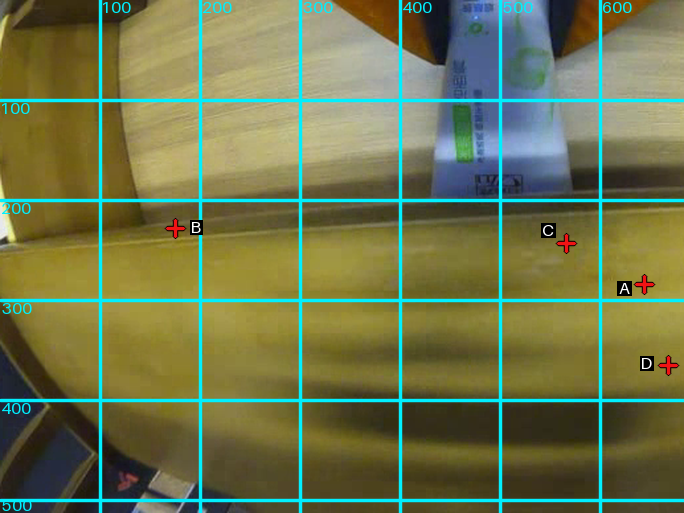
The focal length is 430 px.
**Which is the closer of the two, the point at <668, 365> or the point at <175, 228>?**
point at <668, 365>

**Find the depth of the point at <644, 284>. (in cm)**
7.9

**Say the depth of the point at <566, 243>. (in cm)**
8.2

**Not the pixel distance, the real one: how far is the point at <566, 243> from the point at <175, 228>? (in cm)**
10.7

